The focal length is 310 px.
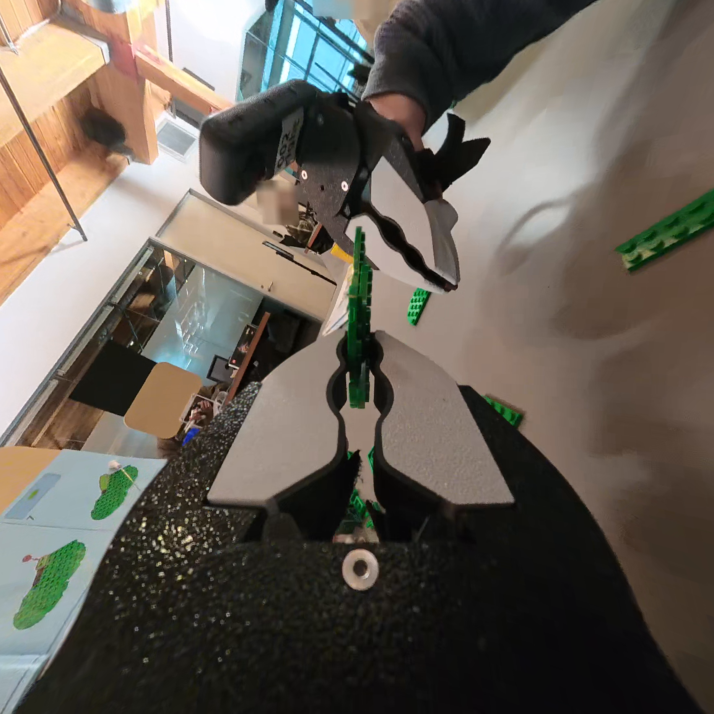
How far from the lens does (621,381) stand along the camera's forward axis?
12.6 cm

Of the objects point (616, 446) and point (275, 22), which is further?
point (275, 22)

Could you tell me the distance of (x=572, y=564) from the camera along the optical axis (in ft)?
0.177

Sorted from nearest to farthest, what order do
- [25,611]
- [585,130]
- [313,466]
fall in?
1. [313,466]
2. [585,130]
3. [25,611]

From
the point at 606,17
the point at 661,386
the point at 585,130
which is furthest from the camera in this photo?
the point at 606,17

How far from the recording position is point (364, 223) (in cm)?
22.7

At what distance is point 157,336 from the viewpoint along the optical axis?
3615mm

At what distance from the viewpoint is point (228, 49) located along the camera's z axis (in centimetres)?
383.6

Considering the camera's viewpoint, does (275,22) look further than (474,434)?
Yes

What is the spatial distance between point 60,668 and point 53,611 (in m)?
0.362

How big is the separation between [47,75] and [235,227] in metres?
2.075

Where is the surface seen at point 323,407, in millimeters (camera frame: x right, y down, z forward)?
(-9, 14, 87)

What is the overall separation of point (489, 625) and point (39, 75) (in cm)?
428.0

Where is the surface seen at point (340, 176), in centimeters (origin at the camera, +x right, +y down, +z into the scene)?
(-1.1, -12.7, 21.6)

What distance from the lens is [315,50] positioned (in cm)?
436.6

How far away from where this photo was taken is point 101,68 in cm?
308.9

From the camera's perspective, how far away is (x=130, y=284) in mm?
3630

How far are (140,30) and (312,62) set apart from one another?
96.51 inches

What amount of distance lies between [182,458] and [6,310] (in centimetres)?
447.4

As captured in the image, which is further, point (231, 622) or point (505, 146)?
point (505, 146)

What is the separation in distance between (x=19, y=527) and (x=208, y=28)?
18.022ft

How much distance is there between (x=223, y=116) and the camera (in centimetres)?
16.4

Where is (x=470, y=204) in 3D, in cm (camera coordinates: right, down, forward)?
(11.7, -15.6, 31.6)
